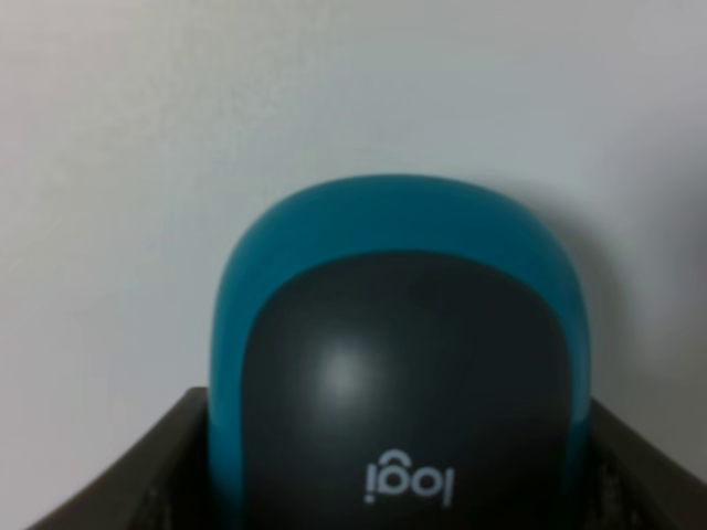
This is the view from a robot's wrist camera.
Estimate how far from the lens the mouse at <398, 377> is.
About 0.084 metres.

Tell me: the point at <436, 228> or the point at <493, 89>, which is nearer the camera?
The point at <436, 228>.

Pick the nearer of the point at <95, 38> and the point at <287, 374>.
The point at <287, 374>.

Check which of the point at <305, 351> and the point at <629, 220> is farther from the camera.
The point at <629, 220>.

